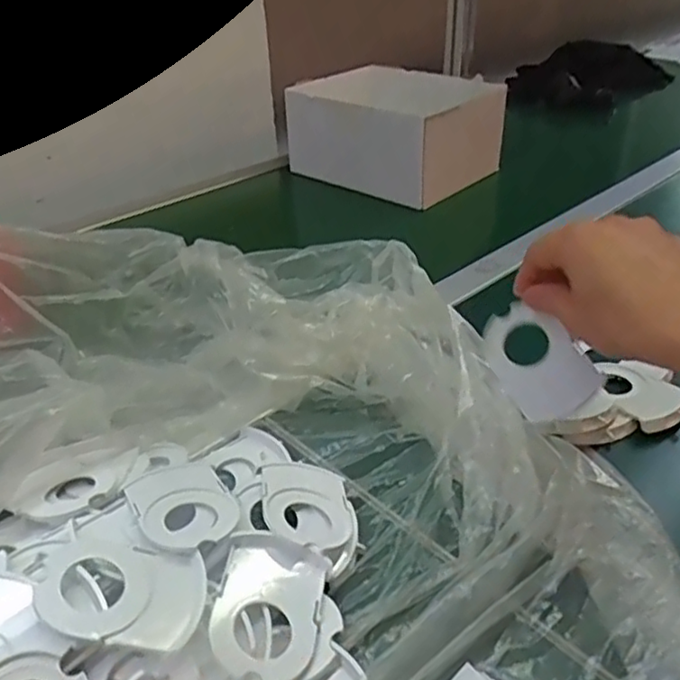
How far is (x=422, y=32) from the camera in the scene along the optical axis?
1.154 metres

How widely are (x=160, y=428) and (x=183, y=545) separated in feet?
0.411

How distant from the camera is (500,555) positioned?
356 millimetres

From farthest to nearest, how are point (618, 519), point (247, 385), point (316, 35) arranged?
1. point (316, 35)
2. point (247, 385)
3. point (618, 519)

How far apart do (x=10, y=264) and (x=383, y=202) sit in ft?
1.656

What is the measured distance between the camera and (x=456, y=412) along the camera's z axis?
43.2cm

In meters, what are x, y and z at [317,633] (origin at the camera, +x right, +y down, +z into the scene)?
(-0.011, 0.152, 0.334)

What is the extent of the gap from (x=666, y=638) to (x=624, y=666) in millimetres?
25

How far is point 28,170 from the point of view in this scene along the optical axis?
107.0cm

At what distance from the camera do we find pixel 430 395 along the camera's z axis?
44.4cm

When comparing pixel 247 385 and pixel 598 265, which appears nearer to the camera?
pixel 598 265

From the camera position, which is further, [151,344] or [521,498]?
[151,344]

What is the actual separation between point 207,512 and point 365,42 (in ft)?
3.504

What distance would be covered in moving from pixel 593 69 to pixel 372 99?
0.734 metres

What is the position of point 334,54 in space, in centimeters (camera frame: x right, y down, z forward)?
(-1.1, -54.6, 123.3)

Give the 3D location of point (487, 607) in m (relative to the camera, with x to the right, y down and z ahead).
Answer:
(0.079, 0.144, 0.347)

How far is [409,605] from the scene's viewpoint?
0.352 metres

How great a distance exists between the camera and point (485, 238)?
879 mm

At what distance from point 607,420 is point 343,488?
0.195 meters

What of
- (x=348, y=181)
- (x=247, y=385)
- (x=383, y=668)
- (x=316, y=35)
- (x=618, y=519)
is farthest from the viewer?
(x=316, y=35)

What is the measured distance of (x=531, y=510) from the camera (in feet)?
1.251

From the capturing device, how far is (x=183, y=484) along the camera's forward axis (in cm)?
39.1

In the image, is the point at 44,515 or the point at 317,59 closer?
the point at 44,515
